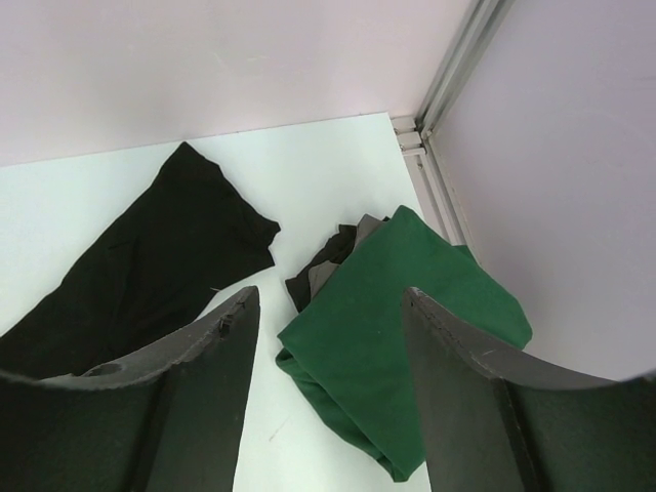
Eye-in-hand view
Prompt: Suppose the image is mirrored across its vertical midline. Is the metal corner post near [456, 57] then left or right of centre?
Response: left

Prompt: If one arm comes in from the left edge of the photo and another from the right, which arm is farther from the metal corner post near [456, 57], left or right?
Response: left

